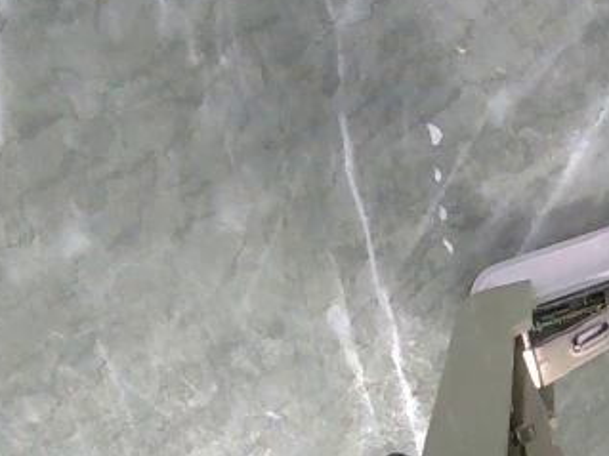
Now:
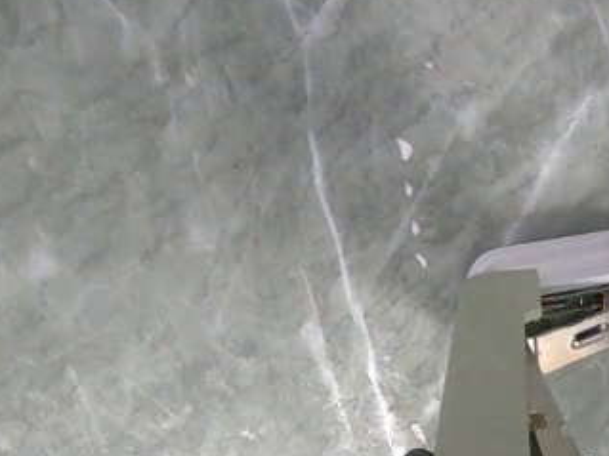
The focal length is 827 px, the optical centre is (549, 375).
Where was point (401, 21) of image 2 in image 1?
[435, 6]
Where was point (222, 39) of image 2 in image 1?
[257, 20]
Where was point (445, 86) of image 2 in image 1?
[477, 72]
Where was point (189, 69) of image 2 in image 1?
[224, 50]
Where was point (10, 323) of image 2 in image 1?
[43, 297]
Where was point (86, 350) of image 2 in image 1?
[116, 326]
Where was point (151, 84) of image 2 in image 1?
[186, 64]
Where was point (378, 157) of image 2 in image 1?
[408, 142]
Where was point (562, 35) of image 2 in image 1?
[595, 23]
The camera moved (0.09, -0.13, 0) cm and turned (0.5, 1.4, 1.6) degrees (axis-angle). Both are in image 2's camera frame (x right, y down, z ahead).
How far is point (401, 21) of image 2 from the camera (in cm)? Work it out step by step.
Match in image 1: (435, 6)
Lens distortion: small
With the camera's turn undone = (435, 6) rotated by (-0.5, -1.4, -1.6) degrees = (405, 17)
Parallax in x = 405 - 401 = 4 px, too small to triangulate
Depth ≈ 20.8 cm
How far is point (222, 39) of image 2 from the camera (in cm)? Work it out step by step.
Match in image 1: (257, 20)
Lens distortion: small
With the camera's turn undone = (257, 20) rotated by (-0.5, -1.4, -1.6) degrees = (225, 34)
Parallax in y = 34 - 39 = -5 px, too small to triangulate
Depth ≈ 19.4 cm
